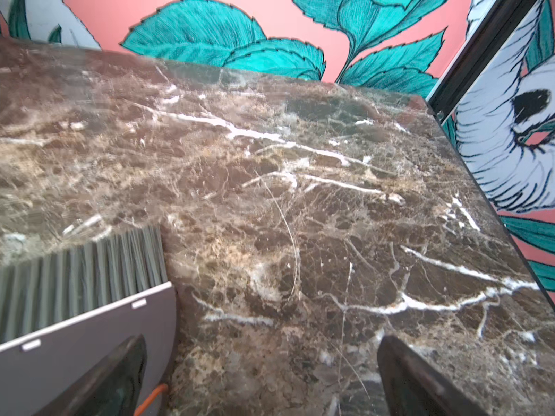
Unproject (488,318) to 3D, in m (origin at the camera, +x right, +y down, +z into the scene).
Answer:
(0.162, 0.080, 0.190)

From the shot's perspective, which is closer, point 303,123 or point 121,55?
point 303,123

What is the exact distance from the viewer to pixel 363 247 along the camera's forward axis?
209 millimetres

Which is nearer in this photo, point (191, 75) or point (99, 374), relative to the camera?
point (99, 374)

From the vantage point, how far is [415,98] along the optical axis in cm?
38.9

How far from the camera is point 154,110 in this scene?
0.910 ft

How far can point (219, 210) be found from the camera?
20.7cm

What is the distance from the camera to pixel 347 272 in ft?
0.633

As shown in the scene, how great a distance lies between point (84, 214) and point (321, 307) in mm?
203

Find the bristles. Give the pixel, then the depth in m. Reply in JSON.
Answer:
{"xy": [49, 274], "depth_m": 0.152}

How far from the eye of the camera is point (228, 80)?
341 mm

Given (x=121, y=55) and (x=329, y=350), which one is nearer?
(x=329, y=350)

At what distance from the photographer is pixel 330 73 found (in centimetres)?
41.4

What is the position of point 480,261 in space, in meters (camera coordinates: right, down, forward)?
(0.180, 0.045, 0.221)

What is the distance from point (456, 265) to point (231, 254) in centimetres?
19.5

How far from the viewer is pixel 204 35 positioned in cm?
37.1

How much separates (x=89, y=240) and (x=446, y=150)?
39.9cm

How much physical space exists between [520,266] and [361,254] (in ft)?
0.486
